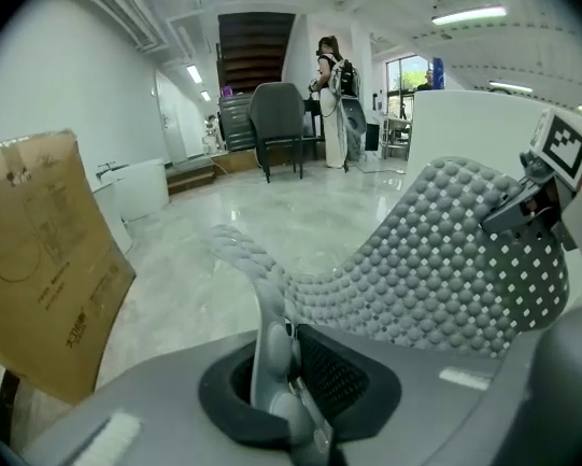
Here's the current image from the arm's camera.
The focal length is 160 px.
distance from point (x=199, y=150) to point (x=240, y=325) (millimetres) = 6008
farther object (point (x=315, y=263) | point (x=199, y=150)) = point (x=199, y=150)
foreground pick, point (x=185, y=332) vs point (x=322, y=108) = point (x=185, y=332)
